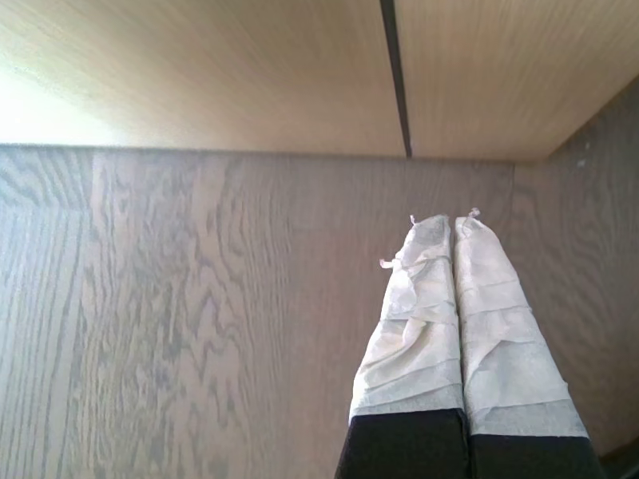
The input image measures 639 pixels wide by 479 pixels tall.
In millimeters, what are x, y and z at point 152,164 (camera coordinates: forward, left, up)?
(698, 206, 94)

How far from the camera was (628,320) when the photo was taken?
1.880 feet

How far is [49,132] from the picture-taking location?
63.2cm

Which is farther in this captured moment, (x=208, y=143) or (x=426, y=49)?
(x=208, y=143)

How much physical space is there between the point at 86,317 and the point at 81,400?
0.105 metres

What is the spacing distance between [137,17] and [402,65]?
0.151 meters

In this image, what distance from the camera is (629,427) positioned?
563 mm

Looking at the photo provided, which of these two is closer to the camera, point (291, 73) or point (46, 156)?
point (291, 73)

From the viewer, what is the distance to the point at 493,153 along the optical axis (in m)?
0.573

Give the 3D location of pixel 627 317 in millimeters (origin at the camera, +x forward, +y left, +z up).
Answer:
(574, -369, -93)

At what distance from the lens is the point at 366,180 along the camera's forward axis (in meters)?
0.646

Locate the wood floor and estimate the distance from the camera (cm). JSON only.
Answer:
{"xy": [124, 325], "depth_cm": 69.3}

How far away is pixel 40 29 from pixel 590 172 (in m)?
0.557

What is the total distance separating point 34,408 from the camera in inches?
27.85

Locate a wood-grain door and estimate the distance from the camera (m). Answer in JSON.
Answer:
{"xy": [470, 59], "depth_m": 0.308}

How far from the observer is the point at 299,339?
2.122 feet

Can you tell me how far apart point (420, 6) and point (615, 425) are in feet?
1.805

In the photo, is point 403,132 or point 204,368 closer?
point 403,132

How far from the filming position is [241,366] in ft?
2.161
